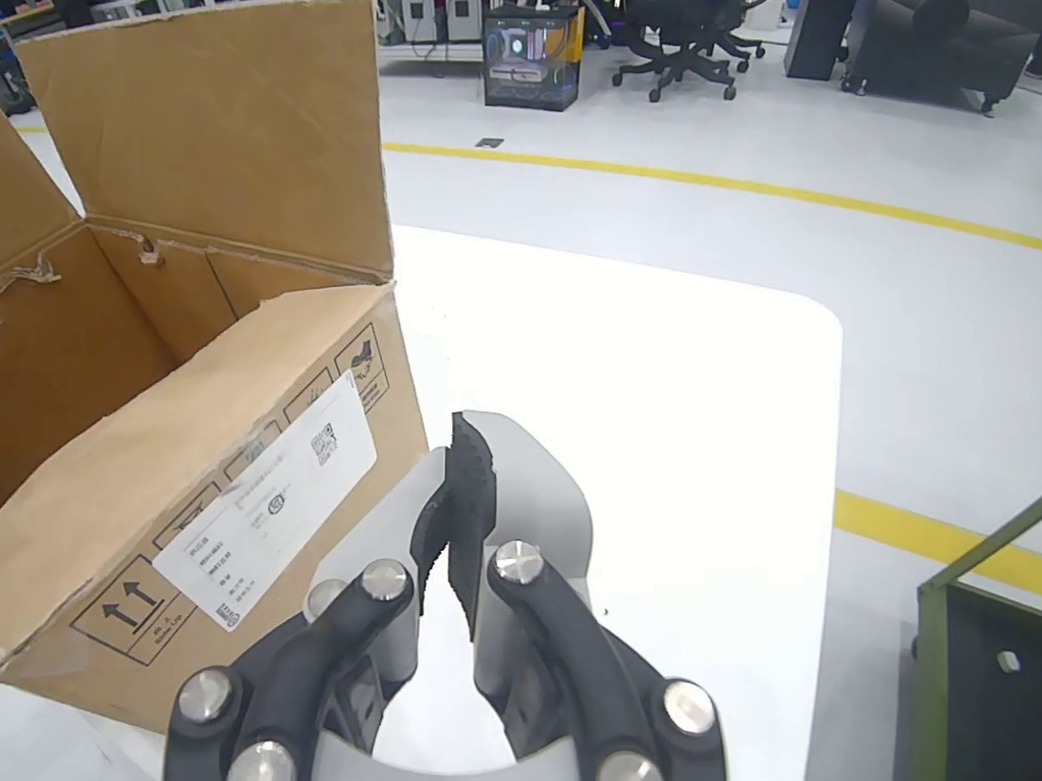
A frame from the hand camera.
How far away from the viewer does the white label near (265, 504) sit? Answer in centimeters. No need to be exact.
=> ~24 centimeters
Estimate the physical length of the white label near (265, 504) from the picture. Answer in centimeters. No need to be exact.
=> ~12 centimeters
